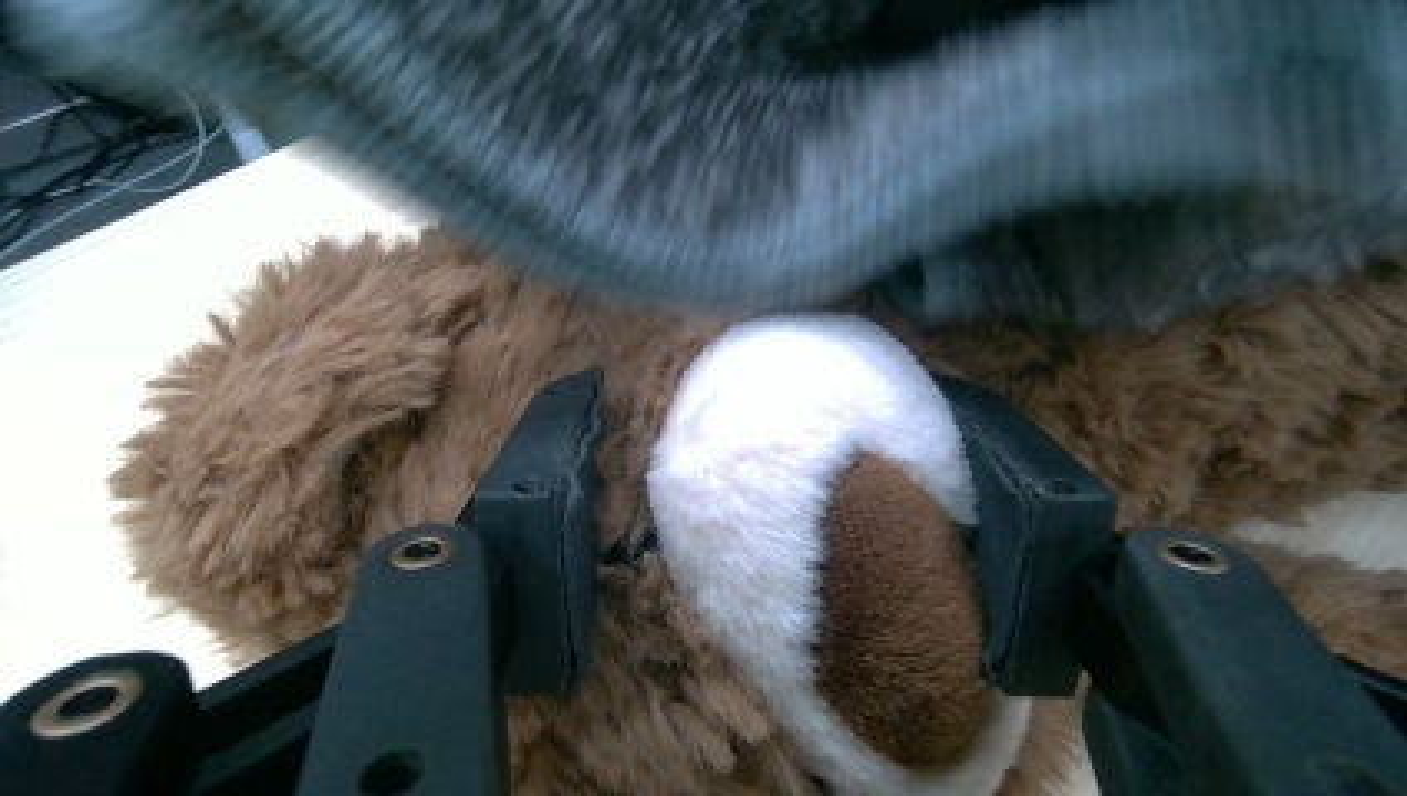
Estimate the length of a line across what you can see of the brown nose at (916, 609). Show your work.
Real span ≈ 1.6 cm
Edges: (825, 617), (977, 605)
Span in the image = √((977 − 825)² + (617 − 605)²) = 152 px
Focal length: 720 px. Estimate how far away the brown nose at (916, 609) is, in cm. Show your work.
Depth = focal length × real span / span in the image = 720 × 1.6 / 152 = 7.6 cm
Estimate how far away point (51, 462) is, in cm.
22.2
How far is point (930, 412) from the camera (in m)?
0.084
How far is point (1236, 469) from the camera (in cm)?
11.4
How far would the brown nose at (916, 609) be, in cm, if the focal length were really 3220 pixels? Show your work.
Depth = focal length × real span / span in the image = 3220 × 1.6 / 152 = 33.9 cm
